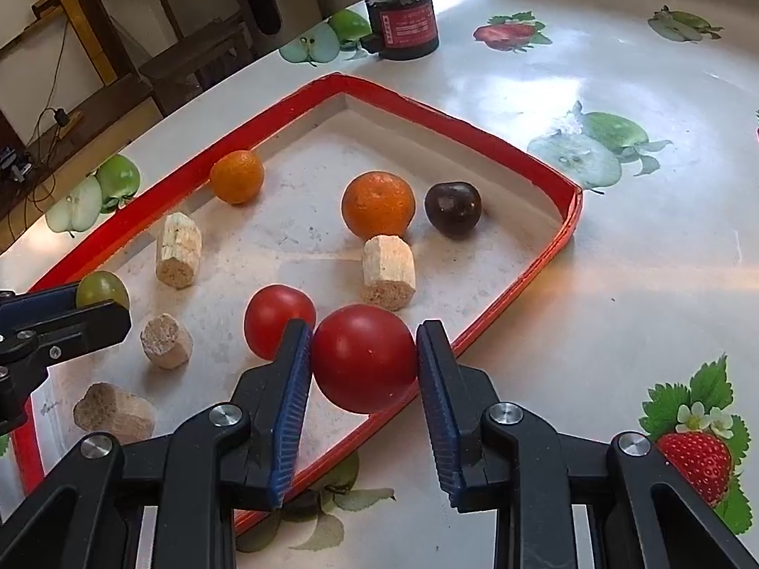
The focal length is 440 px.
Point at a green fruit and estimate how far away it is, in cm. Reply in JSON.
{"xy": [99, 286], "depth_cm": 16.4}
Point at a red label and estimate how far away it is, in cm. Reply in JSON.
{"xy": [403, 27], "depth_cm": 34.1}
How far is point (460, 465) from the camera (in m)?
0.066
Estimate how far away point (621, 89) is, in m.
0.274
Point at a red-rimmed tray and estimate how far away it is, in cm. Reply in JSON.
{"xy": [340, 126], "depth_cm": 30.6}
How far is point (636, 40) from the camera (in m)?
0.318
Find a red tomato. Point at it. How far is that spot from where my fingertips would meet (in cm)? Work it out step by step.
Where the fingertips would meet: pixel (364, 340), depth ≈ 12.9 cm
Red tomato: pixel (363, 353), depth ≈ 10.7 cm
Forward = object depth - fingertip depth = 10.7 - 12.9 = -2.2 cm
Right of the fingertips ≈ 0.0 cm
Down from the fingertips ≈ -0.3 cm
Straight-line distance = √(forward² + right² + down²) = √((-2.2)² + 0.0² + (-0.3)²) = 2.2 cm
